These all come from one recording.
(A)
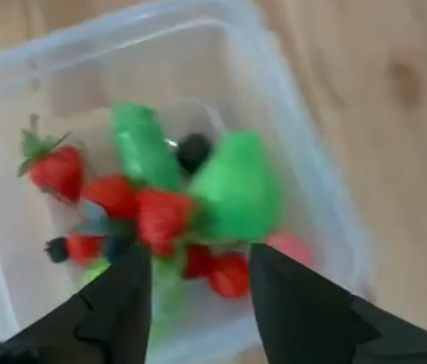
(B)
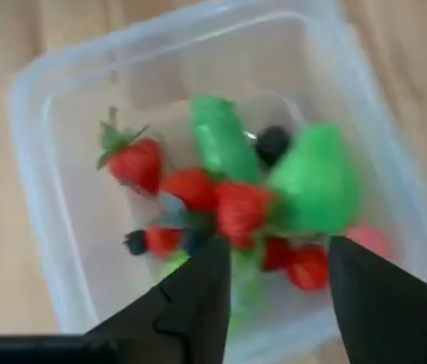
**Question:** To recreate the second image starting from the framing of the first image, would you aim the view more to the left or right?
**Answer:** left

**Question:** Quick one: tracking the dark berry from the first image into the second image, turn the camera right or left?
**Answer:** right

